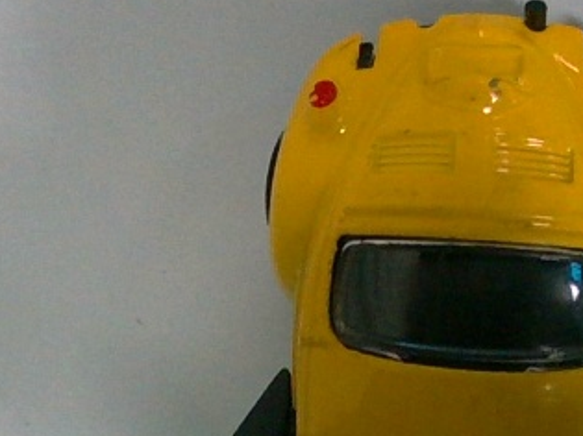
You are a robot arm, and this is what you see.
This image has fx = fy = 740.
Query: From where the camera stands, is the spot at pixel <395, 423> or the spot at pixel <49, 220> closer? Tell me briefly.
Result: The spot at pixel <395, 423> is in front.
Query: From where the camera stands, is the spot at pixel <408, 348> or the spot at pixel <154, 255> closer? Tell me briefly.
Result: The spot at pixel <408, 348> is in front.
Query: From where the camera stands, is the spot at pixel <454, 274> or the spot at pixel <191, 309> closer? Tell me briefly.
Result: The spot at pixel <454, 274> is in front.
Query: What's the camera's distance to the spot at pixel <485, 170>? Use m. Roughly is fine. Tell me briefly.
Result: The spot at pixel <485, 170> sits about 0.07 metres away.
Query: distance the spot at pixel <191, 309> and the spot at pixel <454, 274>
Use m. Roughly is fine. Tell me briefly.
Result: Roughly 0.07 metres in a straight line.
